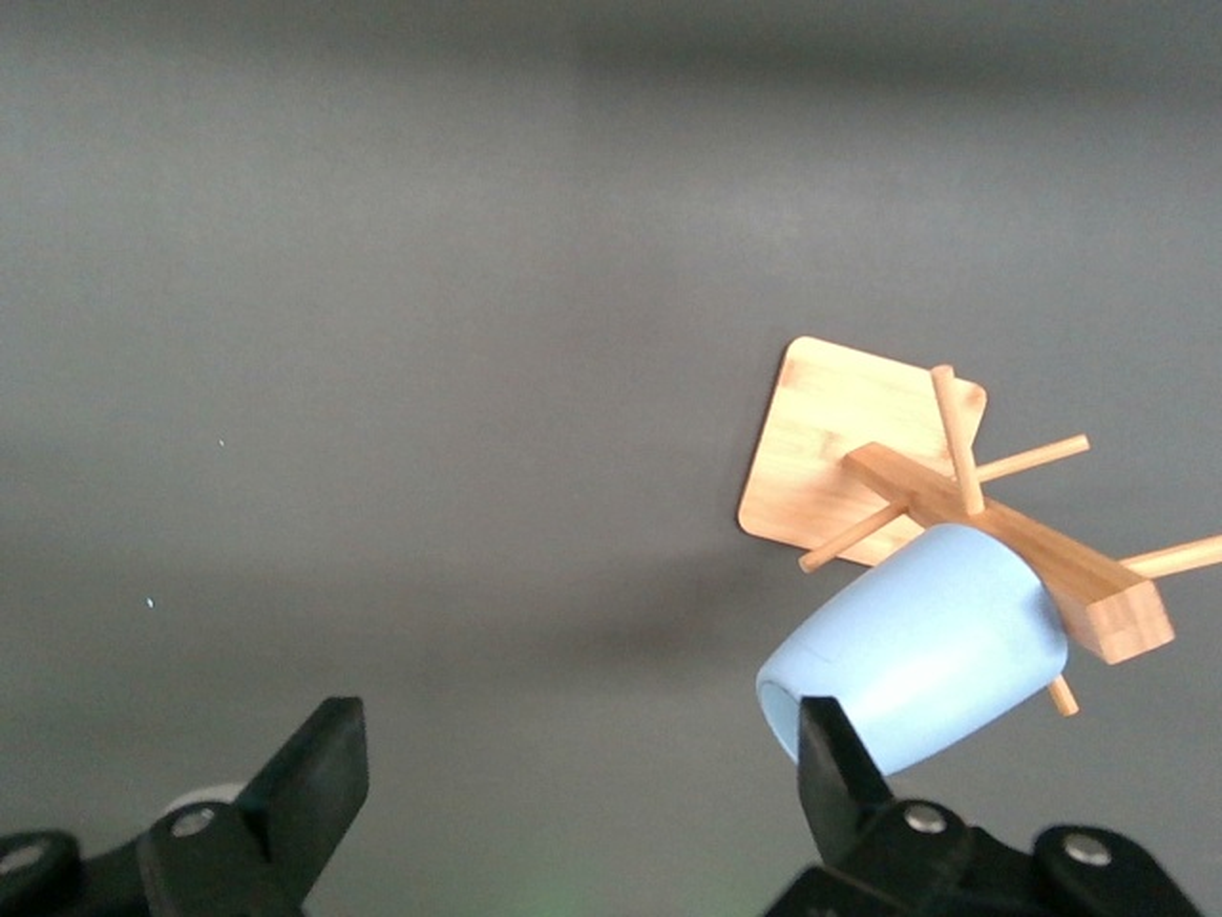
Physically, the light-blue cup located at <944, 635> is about twelve centimetres in length.
